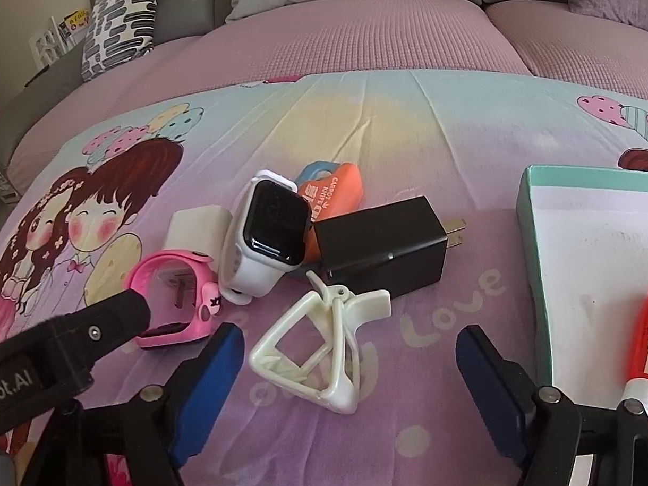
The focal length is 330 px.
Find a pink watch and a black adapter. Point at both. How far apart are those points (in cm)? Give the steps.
Pink watch: at (182, 332), depth ≈ 14.1 cm
Black adapter: at (392, 248), depth ≈ 12.6 cm
Offset in the image plane ≈ 10.7 cm
Depth offset = 14.1 - 12.6 = 1.5 cm
Total distance = √(offset in the image plane² + depth offset²) = √(10.7² + 1.5²) = 10.8 cm
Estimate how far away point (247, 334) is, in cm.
15.4
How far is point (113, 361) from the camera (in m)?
0.149
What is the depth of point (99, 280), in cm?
19.4
